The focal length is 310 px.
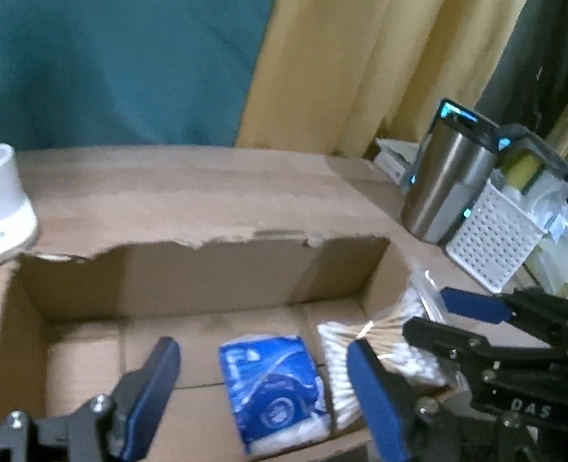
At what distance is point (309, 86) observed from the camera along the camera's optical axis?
39.8cm

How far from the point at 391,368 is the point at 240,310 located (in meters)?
0.114

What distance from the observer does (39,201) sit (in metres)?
0.255

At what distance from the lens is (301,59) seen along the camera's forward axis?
36.4 centimetres

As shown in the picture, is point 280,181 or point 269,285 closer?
point 269,285

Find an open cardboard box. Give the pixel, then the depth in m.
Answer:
[213, 273], 0.187 m

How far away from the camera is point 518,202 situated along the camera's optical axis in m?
0.286

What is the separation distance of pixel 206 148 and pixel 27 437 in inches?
16.51

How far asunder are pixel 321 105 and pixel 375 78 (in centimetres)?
10.4

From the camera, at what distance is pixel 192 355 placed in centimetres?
18.2

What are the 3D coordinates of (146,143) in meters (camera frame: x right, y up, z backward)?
(-0.189, 0.128, -0.391)

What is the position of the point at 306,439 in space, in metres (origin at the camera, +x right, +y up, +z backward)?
(0.015, -0.117, -0.146)

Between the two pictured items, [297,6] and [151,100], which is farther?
[151,100]

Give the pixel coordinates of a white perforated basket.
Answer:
(496,236)

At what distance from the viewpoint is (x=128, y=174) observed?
0.329 meters

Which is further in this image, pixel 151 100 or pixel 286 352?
pixel 151 100

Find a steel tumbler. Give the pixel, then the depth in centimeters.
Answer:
[446,183], 32.7 centimeters

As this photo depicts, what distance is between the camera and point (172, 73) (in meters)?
0.333

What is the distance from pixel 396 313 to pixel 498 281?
251mm

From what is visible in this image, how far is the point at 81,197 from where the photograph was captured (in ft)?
0.907
